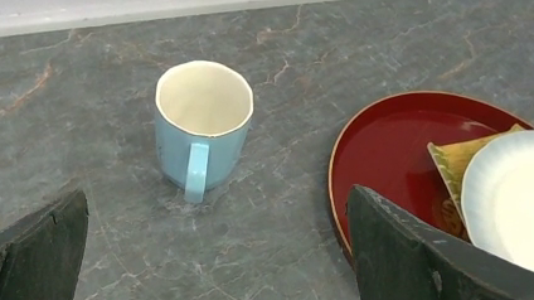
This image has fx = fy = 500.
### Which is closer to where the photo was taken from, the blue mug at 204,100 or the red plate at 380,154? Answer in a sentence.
Of the blue mug at 204,100 and the red plate at 380,154, the camera is closer to the blue mug.

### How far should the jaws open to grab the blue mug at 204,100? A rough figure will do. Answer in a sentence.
The span of the blue mug at 204,100 from edge to edge is 7 cm.

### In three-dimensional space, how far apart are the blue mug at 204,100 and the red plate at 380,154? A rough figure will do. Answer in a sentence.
The Euclidean distance from the blue mug at 204,100 to the red plate at 380,154 measures 21 cm.

